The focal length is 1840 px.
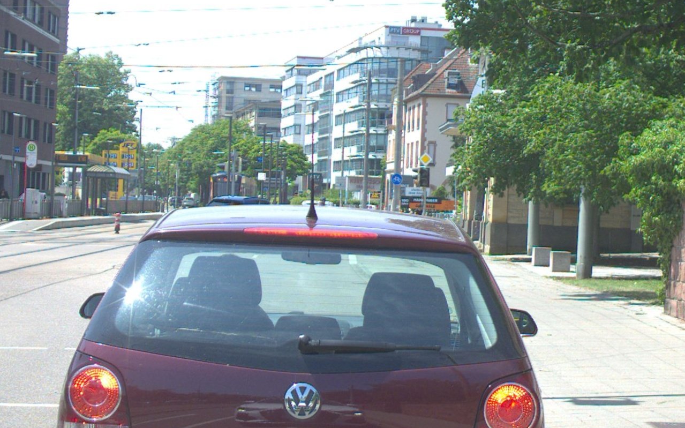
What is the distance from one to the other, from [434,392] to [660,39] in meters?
28.7

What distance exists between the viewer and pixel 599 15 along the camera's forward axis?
1129 inches

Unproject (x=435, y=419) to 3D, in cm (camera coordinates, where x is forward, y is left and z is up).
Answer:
(547, -28, -61)

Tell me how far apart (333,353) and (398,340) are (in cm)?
22

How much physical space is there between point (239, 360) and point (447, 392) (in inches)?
25.7

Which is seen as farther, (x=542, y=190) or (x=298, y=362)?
(x=542, y=190)

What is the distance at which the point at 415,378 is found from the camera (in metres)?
5.36

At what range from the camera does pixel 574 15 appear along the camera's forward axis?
3024 cm

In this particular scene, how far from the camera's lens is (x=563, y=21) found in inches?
1193

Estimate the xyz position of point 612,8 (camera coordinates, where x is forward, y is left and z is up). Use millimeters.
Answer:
(29833, -4391, 3318)

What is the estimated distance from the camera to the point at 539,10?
98.4 feet

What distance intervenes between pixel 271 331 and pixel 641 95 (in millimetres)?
32491

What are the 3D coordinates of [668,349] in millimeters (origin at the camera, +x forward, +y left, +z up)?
(19084, -3395, -1401)

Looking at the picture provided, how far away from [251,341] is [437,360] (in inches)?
23.5

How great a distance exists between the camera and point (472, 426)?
5.42 metres

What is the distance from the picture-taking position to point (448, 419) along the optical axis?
17.8 ft

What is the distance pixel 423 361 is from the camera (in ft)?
19.4

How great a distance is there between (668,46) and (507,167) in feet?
63.3

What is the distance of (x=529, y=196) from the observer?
5938cm
